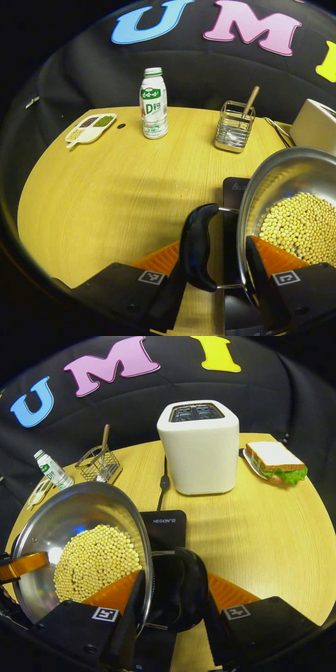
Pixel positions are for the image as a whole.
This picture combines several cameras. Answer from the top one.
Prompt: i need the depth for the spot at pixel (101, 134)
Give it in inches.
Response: 17.1 inches

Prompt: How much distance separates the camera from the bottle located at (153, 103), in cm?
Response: 30.6 centimetres

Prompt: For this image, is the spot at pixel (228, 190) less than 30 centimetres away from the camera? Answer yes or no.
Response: Yes

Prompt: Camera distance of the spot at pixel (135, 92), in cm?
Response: 55.5 centimetres

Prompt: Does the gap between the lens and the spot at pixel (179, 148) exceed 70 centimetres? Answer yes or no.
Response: No

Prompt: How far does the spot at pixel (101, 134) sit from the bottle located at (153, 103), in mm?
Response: 224 millimetres

